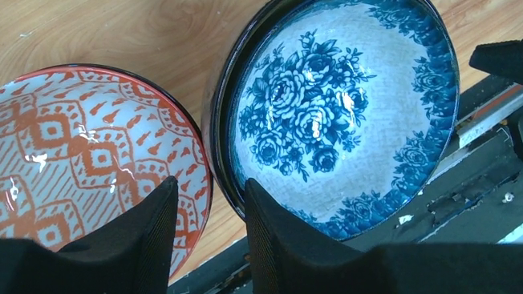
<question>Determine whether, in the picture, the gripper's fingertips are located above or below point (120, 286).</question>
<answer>above</answer>
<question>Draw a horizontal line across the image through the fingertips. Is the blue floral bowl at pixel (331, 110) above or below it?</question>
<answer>above</answer>
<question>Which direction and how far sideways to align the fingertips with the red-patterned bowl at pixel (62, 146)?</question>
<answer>7.9 cm left</answer>
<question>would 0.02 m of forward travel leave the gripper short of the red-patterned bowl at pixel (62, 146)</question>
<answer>yes</answer>
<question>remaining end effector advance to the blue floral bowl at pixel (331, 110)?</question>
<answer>6.4 cm</answer>
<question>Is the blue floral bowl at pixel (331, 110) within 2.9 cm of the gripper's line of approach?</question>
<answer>no</answer>
